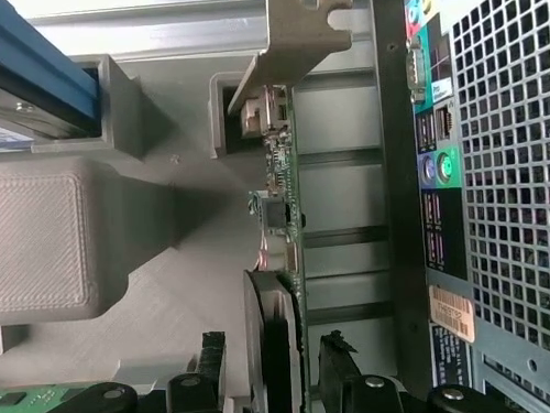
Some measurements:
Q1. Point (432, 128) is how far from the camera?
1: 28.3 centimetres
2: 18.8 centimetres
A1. 2: 18.8 centimetres

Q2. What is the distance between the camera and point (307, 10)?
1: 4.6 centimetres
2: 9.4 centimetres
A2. 2: 9.4 centimetres

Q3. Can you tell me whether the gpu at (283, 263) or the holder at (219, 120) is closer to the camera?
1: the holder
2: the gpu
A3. 2: the gpu

